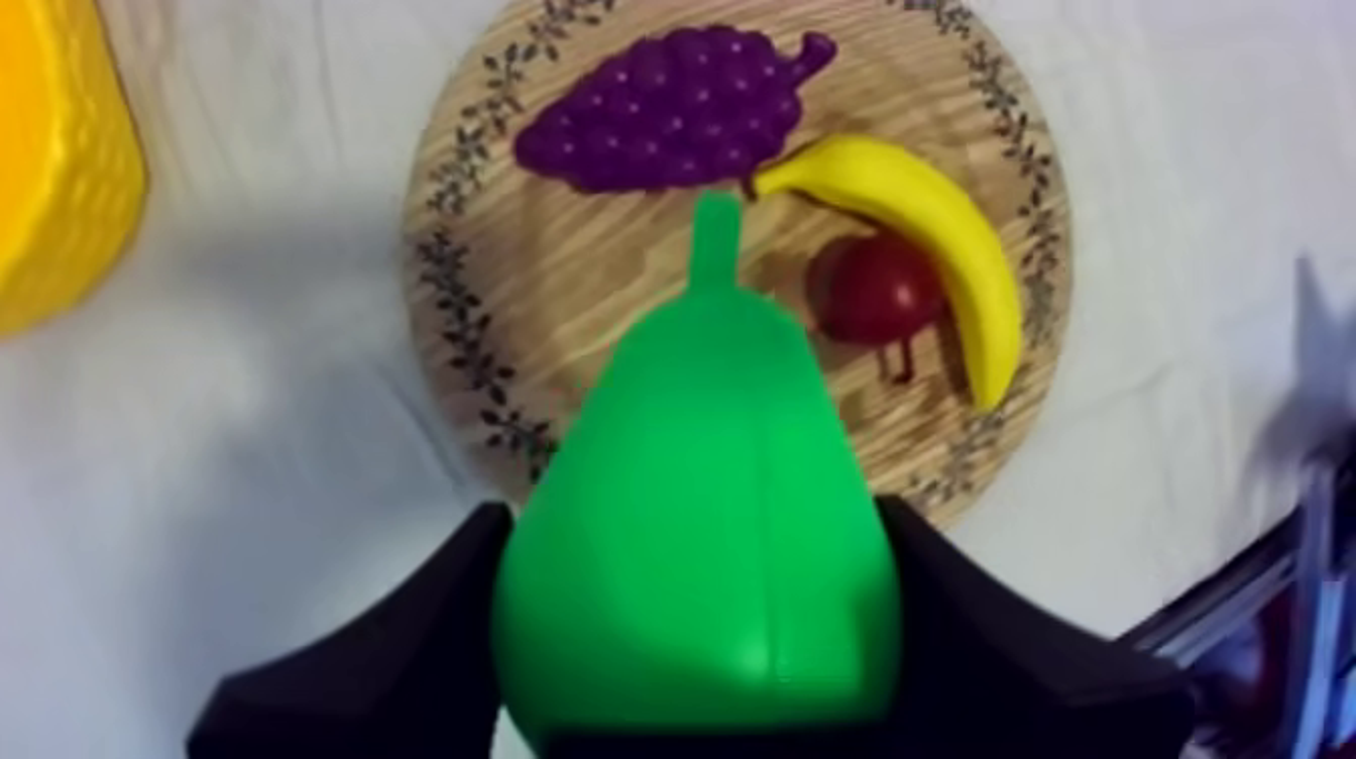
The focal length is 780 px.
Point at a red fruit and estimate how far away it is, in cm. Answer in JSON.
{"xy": [872, 285], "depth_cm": 33.8}
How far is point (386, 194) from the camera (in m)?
0.343
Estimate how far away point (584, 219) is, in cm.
35.5
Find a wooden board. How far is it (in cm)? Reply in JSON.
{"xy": [543, 261], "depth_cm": 35.3}
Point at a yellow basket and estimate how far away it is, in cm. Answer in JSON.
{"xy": [73, 170], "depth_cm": 21.9}
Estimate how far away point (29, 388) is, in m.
0.315
